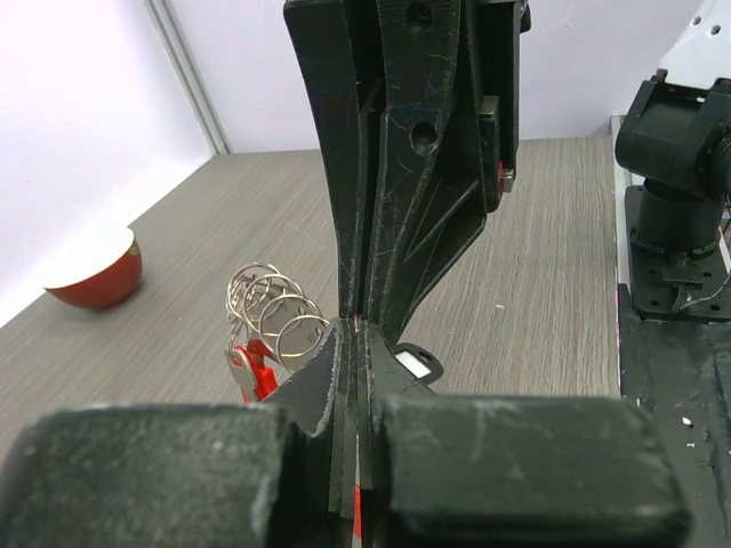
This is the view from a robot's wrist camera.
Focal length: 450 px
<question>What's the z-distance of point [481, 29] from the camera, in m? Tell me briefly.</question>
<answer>Seen from the camera, point [481, 29] lies at a depth of 0.137 m.</answer>
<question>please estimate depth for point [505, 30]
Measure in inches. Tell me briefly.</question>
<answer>The depth of point [505, 30] is 5.4 in.</answer>
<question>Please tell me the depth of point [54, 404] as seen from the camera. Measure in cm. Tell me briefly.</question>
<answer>In camera coordinates, point [54, 404] has a depth of 43.6 cm.</answer>
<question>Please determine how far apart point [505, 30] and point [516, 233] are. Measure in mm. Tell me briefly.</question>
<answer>The straight-line distance between point [505, 30] and point [516, 233] is 370 mm.</answer>
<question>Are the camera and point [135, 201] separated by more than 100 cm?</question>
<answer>no</answer>
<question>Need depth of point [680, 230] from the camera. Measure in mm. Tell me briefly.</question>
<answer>In camera coordinates, point [680, 230] has a depth of 376 mm.</answer>
